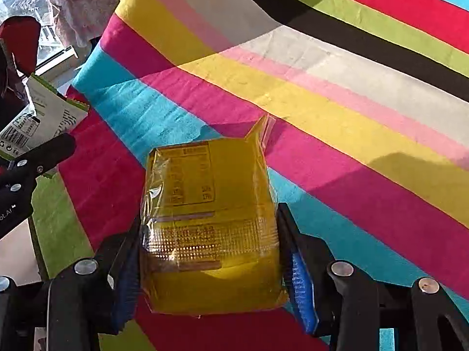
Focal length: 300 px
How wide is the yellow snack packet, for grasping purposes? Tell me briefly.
4.8 centimetres
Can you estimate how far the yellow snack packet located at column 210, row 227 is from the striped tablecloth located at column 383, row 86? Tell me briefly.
Just about 22.5 centimetres.
